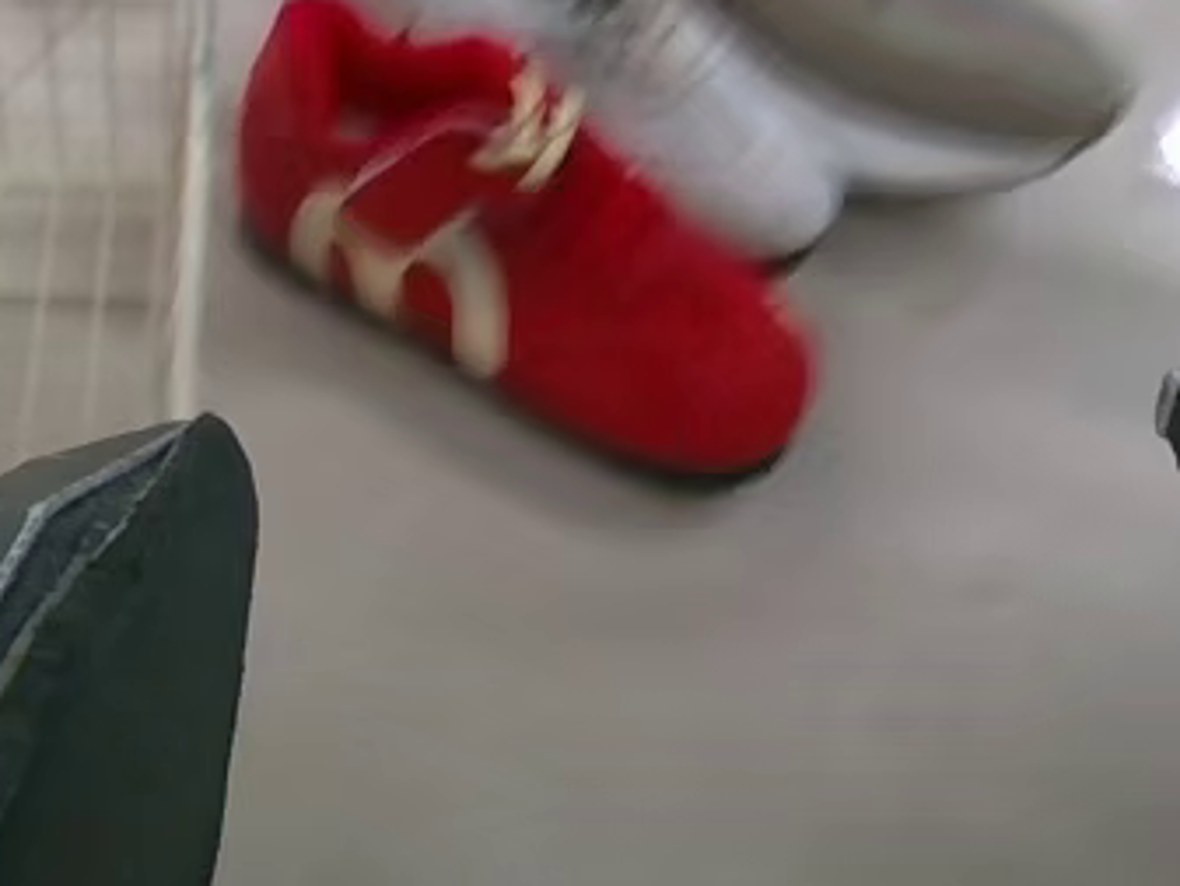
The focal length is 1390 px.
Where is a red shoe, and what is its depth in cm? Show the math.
Pixel: (428, 183)
Edge pixels: (253, 71), (807, 400)
Span in the image = √((807 − 253)² + (400 − 71)²) = 644 px
True span ≈ 16.2 cm
Distance = focal length × true span ÷ span in the image = 1390 × 16.2 ÷ 644 = 35.0 cm
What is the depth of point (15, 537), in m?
0.071
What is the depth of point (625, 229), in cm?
33.3
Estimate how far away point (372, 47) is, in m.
0.361
